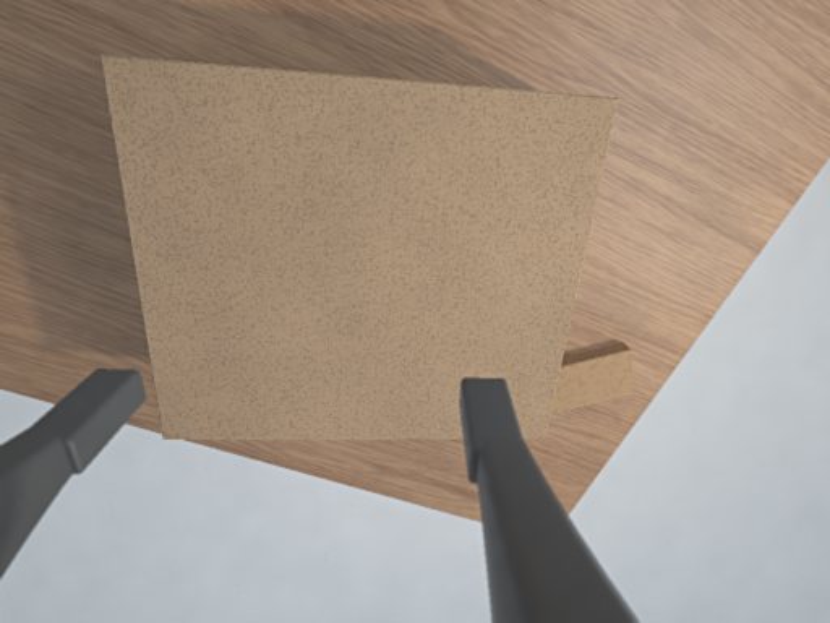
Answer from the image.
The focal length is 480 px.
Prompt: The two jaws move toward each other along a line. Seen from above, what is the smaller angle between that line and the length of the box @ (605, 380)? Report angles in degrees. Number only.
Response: 14

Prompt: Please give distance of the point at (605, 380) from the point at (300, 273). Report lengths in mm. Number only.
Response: 236

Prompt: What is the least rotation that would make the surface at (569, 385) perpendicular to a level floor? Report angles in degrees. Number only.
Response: 90

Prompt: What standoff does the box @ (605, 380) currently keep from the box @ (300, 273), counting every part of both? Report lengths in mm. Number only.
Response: 18

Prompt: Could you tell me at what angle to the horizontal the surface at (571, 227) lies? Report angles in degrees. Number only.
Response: 0

